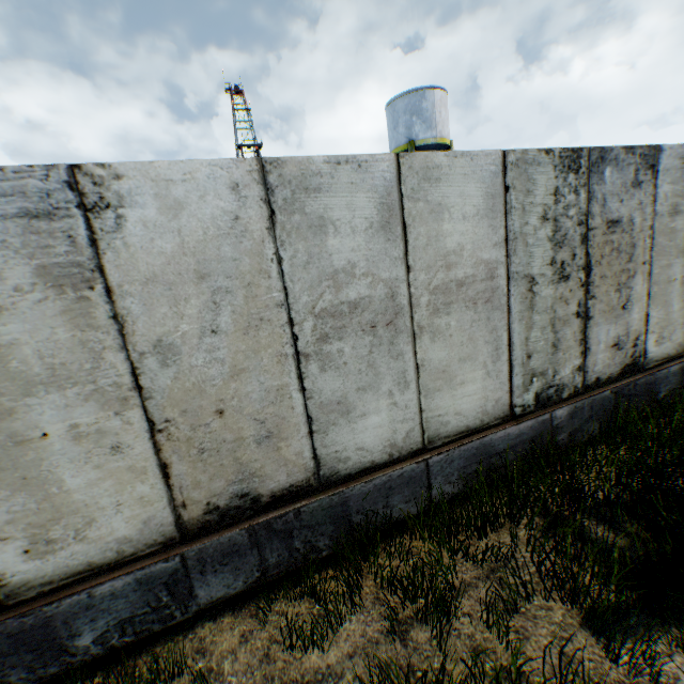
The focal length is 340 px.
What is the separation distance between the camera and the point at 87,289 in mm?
2352

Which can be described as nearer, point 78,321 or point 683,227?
point 78,321

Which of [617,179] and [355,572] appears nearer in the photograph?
[355,572]

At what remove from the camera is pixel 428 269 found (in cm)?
331

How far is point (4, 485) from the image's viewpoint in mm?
2367

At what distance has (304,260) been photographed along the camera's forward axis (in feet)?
9.39

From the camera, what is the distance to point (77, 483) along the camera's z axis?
253 centimetres

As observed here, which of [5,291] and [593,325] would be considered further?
[593,325]

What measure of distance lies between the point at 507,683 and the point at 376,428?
199 cm

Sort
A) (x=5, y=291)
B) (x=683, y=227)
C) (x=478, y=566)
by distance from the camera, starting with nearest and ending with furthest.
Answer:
1. (x=5, y=291)
2. (x=478, y=566)
3. (x=683, y=227)

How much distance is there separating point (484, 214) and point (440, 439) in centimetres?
240

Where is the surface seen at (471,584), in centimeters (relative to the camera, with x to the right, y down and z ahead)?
(117, 218, 307)

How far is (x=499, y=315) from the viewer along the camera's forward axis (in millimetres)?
3742

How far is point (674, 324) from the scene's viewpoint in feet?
16.4

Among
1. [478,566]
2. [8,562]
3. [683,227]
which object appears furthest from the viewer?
[683,227]

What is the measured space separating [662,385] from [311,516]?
17.8 ft

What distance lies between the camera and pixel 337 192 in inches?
113

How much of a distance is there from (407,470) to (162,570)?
2.36 meters

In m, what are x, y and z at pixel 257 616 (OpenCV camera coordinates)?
(-0.72, 2.34, 2.92)

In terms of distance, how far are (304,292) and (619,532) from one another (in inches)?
152

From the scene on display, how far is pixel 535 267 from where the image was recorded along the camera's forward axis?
382 centimetres

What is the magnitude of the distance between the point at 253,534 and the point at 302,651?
0.94 meters

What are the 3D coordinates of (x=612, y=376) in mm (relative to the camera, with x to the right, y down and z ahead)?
(3689, 473, 4656)
